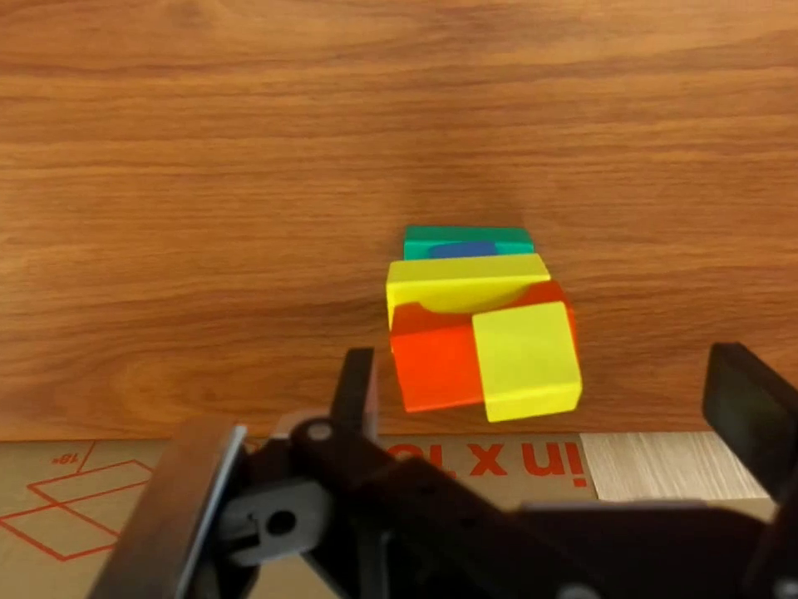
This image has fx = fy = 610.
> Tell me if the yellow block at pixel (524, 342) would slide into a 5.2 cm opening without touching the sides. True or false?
True.
